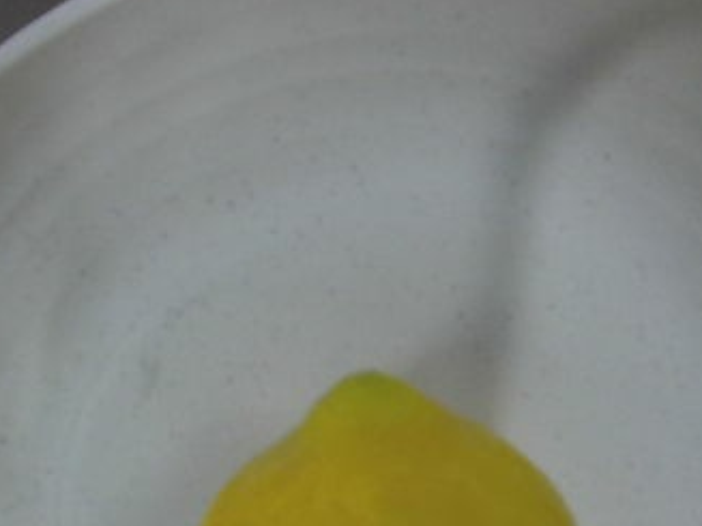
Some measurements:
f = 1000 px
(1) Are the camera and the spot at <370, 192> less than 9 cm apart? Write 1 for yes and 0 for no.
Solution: 0
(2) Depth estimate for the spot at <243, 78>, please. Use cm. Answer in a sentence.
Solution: The depth at the spot at <243, 78> is 15.1 cm.
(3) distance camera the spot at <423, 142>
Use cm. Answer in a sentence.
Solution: The picture puts the spot at <423, 142> at a depth of 15.7 cm.
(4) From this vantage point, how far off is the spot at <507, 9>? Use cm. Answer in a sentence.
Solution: The estimated depth of the spot at <507, 9> from the camera is 14.4 cm.
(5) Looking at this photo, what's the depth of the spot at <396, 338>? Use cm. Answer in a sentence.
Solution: From the lens, the spot at <396, 338> is about 16.3 cm away.
